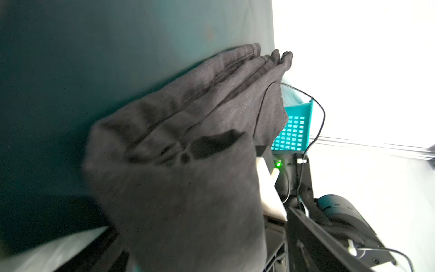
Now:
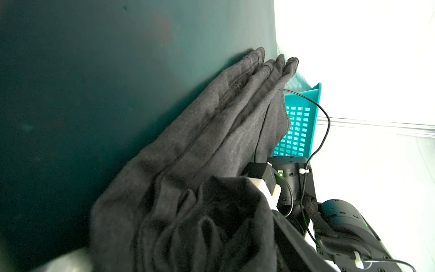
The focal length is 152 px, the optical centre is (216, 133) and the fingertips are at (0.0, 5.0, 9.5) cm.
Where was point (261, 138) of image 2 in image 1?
[258, 125]
